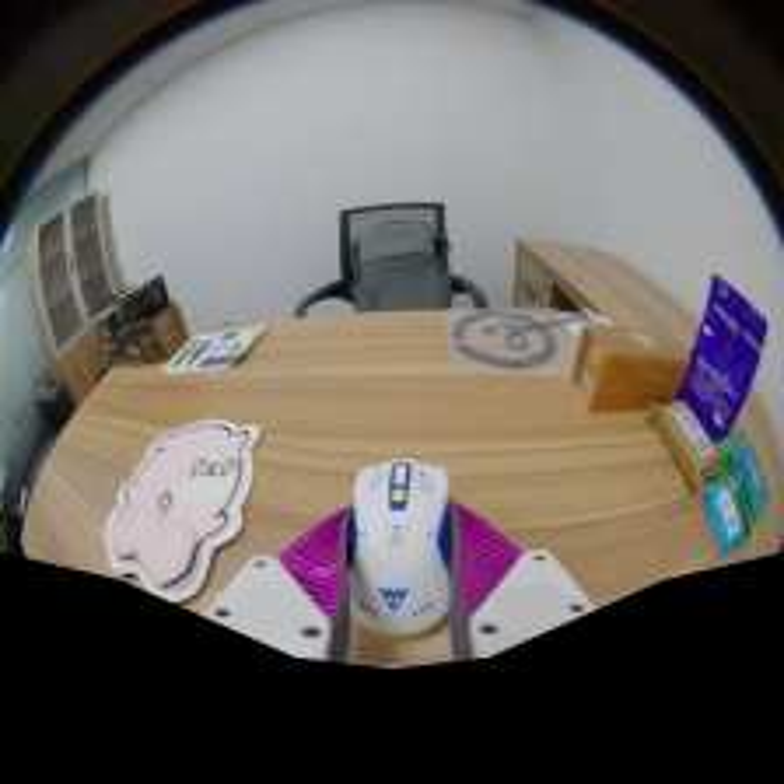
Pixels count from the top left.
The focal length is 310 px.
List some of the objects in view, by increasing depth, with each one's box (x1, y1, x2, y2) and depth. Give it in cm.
pink pig mouse pad: [105, 420, 259, 602], 25.0 cm
small brown box: [574, 326, 690, 413], 25.6 cm
brown cardboard box: [119, 304, 189, 364], 49.0 cm
small brown box: [150, 301, 189, 357], 51.8 cm
black office chair: [294, 203, 486, 318], 104.0 cm

